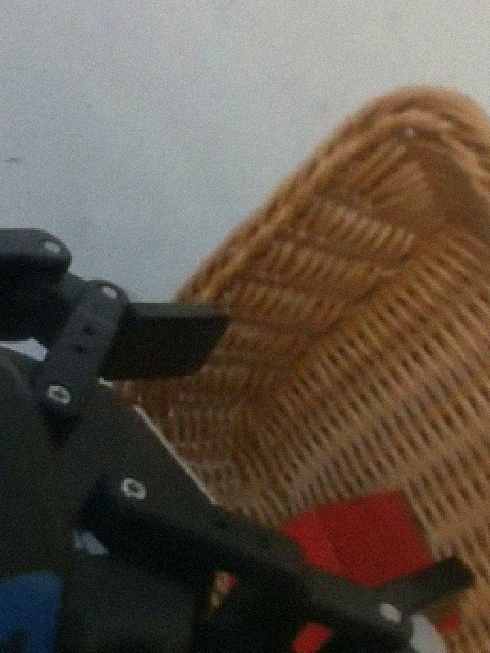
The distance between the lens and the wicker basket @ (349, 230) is 34.4 centimeters.
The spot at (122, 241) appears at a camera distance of 48.2 centimeters.
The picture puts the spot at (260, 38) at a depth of 42.7 centimeters.
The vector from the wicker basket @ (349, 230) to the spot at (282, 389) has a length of 8.1 centimeters.
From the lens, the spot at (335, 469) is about 37.6 centimeters away.
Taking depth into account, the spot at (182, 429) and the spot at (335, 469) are 6.6 centimeters apart.
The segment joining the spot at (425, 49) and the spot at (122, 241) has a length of 18.2 centimeters.
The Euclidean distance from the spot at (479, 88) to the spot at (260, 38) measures 11.5 centimeters.
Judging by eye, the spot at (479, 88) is 35.5 centimeters from the camera.
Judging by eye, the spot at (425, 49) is 37.1 centimeters from the camera.
